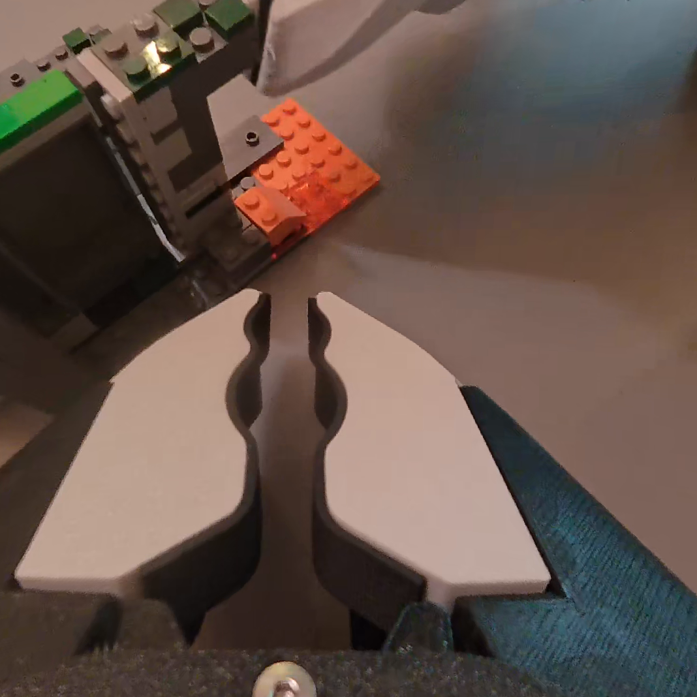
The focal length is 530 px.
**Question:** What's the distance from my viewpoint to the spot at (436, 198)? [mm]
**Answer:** 184mm.

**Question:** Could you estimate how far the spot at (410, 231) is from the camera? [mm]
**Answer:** 180mm.

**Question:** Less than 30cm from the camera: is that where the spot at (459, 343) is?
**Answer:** Yes.

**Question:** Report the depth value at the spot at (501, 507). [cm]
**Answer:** 7.6cm.

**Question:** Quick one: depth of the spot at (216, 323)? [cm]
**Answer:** 10.9cm.

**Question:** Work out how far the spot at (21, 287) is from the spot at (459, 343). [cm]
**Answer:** 12.3cm.

